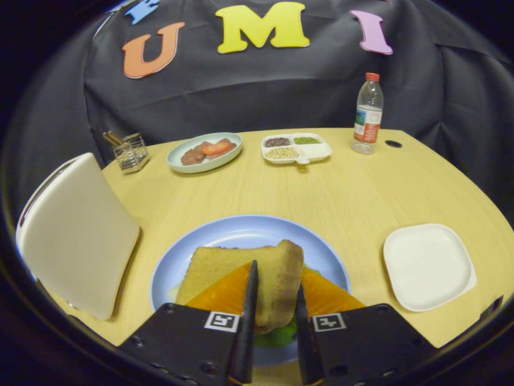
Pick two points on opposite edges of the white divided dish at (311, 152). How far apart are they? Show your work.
Actual size: about 17.1 cm
Edge pixels: (261, 148), (330, 148)
Size in the image = 330 - 261 = 69 px
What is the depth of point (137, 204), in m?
0.294
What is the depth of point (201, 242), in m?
0.208
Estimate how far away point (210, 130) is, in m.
0.681
